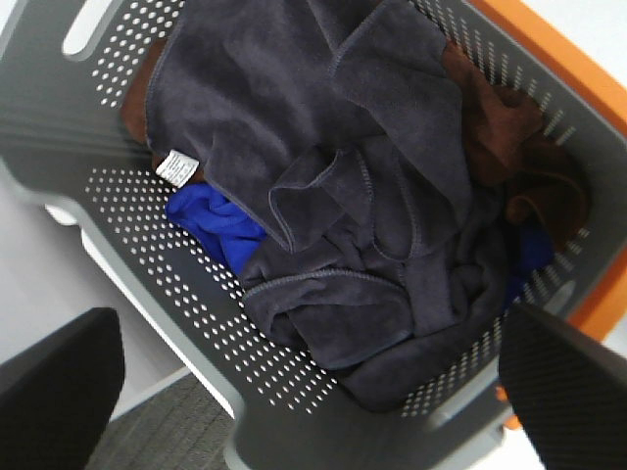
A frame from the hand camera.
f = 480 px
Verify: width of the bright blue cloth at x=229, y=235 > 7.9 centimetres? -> no
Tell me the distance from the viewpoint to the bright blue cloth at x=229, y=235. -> It's 41.5 centimetres away.
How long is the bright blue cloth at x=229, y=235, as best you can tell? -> 8.8 centimetres.
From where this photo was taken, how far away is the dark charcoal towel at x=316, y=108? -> Approximately 39.8 centimetres.
